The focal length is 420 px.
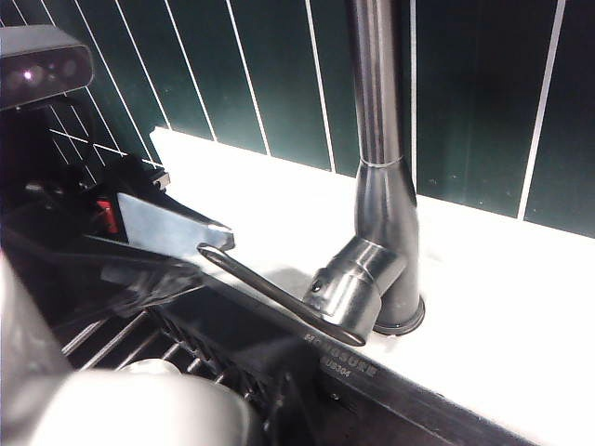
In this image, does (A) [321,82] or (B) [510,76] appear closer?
(B) [510,76]

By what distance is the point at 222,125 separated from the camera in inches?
16.49

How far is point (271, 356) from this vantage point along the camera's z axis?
0.31 meters

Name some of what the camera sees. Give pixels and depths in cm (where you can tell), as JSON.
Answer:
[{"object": "faucet", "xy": [381, 186], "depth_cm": 23.8}, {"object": "mug", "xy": [140, 408]}]

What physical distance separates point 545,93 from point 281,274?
242 mm

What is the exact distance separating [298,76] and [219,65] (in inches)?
3.30

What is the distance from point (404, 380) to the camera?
0.28 m

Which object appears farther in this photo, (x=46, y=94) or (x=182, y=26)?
(x=182, y=26)

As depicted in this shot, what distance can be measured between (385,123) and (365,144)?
0.056ft

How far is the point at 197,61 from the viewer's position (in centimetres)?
38.1

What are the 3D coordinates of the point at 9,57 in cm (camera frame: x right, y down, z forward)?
(-12.4, -7.0, 17.8)

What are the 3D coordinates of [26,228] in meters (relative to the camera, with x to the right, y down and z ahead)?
(-0.124, 0.003, 0.190)

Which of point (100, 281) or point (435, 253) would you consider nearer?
point (100, 281)

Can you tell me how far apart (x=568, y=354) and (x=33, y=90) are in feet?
1.13

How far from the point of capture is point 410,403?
0.27 metres

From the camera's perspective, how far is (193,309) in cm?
36.0

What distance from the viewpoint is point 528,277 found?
311 mm

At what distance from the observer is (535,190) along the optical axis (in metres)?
0.28
